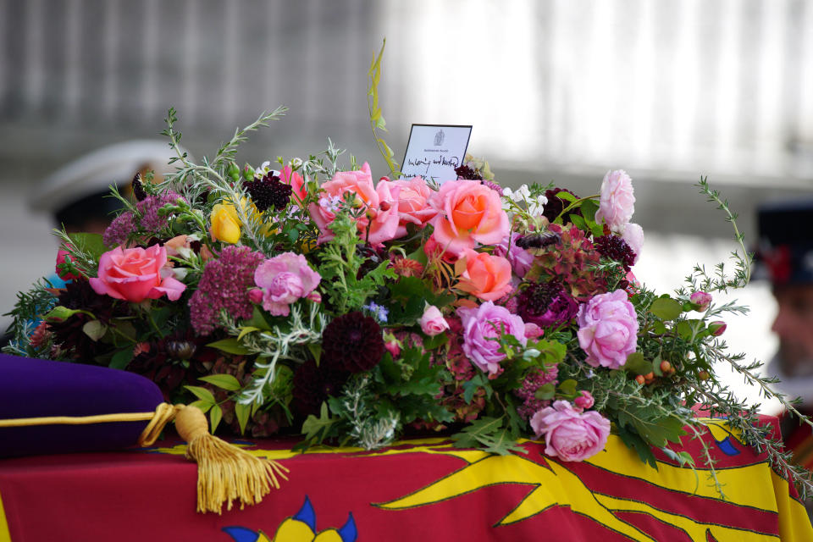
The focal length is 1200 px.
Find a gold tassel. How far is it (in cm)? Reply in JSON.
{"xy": [223, 466], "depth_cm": 102.5}
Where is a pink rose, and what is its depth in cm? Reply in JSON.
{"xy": [136, 274], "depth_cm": 114.7}
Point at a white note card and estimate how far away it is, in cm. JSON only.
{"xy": [435, 152], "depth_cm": 137.4}
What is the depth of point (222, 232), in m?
1.201
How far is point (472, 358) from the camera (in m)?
1.142
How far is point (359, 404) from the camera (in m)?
1.117
